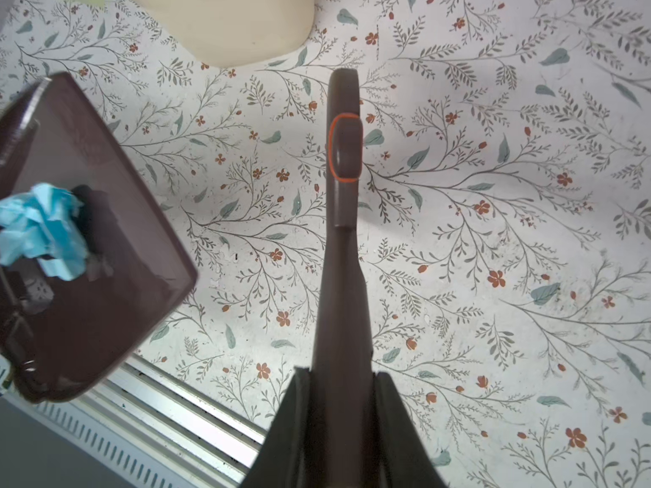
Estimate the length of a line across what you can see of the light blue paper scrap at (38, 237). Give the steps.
Actual size: about 4.7 cm
Edge pixels: (31, 188), (44, 274)
Apparent size = sqrt((44 - 31)^2 + (274 - 188)^2) = 87 px
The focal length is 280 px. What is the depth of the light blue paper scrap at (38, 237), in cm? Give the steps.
Distance = focal length * actual size / apparent size = 280 * 4.7 / 87 = 15.1 cm
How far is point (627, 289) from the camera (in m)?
0.293
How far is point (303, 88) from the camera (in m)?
0.377
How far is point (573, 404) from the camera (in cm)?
29.1
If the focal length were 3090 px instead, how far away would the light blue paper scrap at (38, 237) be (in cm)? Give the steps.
Distance = focal length * actual size / apparent size = 3090 * 4.7 / 87 = 166.9 cm
